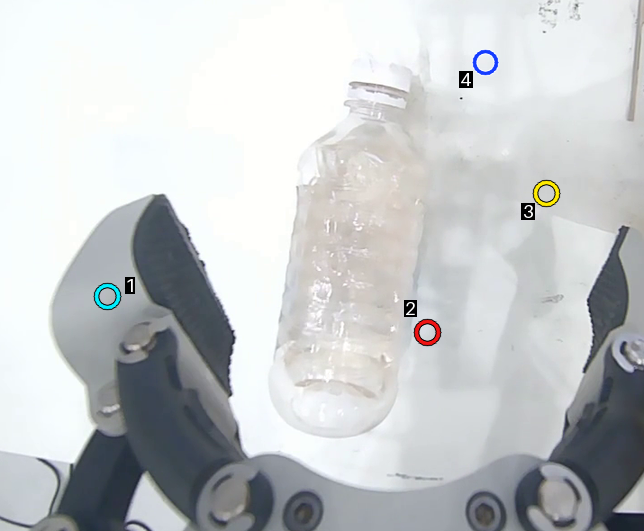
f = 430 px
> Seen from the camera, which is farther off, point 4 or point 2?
point 2
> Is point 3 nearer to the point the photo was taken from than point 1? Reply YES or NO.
NO.
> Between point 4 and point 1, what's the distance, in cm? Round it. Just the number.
21
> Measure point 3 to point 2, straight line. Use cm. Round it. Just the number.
11
